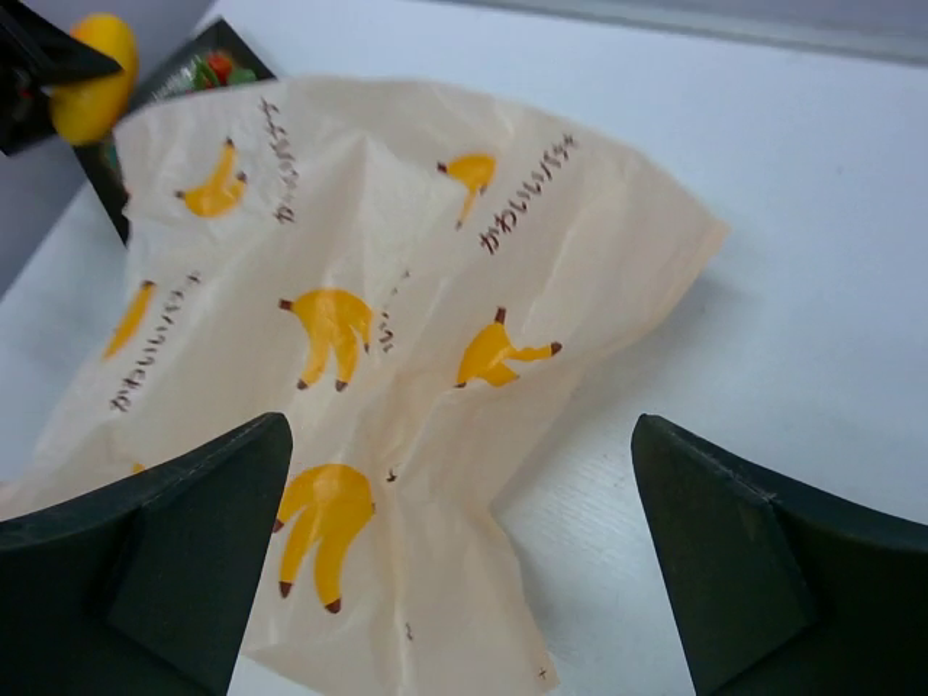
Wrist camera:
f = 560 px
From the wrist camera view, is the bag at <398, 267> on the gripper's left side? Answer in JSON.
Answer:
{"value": true}
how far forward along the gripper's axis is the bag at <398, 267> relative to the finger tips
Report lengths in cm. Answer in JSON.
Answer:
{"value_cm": 15.1}
